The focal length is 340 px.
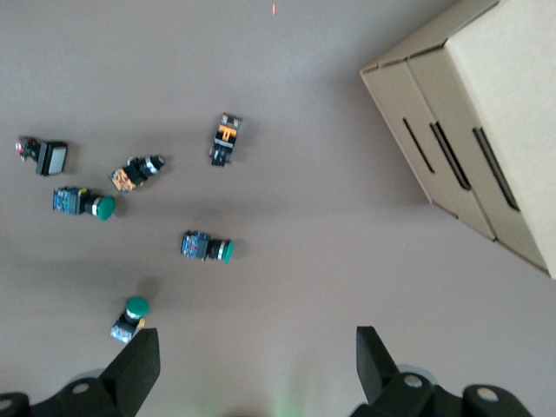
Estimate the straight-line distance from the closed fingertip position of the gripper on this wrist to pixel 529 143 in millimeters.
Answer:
266

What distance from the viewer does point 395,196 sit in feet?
1.795

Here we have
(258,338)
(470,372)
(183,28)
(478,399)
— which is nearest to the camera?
(478,399)

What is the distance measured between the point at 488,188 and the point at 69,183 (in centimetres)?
56.7

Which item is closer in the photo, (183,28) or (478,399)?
(478,399)

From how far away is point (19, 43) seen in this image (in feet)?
1.504

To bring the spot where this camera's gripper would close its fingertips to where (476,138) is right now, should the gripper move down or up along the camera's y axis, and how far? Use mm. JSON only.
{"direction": "up", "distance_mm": 122}

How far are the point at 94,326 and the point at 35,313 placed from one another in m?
0.102

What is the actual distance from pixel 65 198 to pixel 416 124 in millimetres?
502

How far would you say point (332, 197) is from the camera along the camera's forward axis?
544mm

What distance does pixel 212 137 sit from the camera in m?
0.507

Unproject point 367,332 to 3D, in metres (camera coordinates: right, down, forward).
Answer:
(0.036, 0.051, 0.139)

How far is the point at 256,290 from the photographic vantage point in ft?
1.939

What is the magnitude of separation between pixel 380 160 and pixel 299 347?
37.5cm

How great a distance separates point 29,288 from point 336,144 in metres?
0.574

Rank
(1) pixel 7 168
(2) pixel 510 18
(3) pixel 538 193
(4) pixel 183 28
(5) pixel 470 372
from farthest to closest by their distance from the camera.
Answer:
1. (5) pixel 470 372
2. (1) pixel 7 168
3. (4) pixel 183 28
4. (3) pixel 538 193
5. (2) pixel 510 18

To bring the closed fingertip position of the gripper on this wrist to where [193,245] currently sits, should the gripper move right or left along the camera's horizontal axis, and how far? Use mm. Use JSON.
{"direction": "left", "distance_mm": 126}

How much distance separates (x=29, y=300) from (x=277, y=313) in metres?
0.433

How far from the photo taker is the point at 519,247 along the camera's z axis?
13.28 inches

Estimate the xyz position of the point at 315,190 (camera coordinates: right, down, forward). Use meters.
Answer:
(0.057, -0.031, 0.539)

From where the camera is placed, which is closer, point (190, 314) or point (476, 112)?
point (476, 112)

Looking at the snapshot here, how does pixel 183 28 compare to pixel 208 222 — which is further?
pixel 208 222

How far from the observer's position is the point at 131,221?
1.781 feet

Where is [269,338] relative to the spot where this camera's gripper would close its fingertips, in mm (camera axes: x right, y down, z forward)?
(-8, 179, 459)

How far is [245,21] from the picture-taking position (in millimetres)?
460

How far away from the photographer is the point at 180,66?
474 millimetres

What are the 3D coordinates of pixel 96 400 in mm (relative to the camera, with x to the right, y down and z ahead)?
(-53, 55, 96)
